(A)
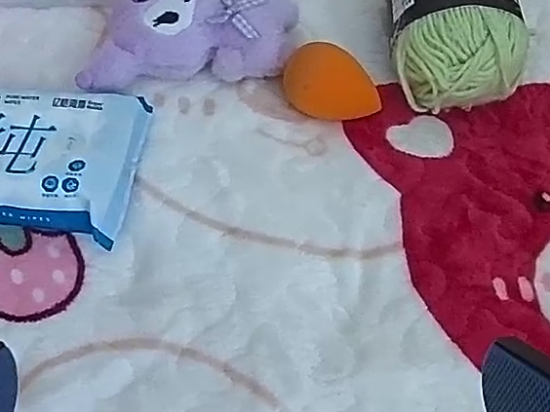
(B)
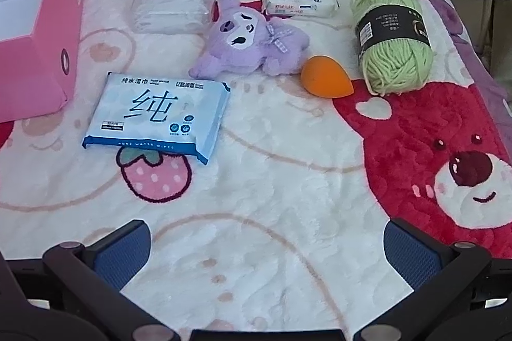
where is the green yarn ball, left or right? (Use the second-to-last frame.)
right
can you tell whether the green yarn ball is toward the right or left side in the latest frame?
right
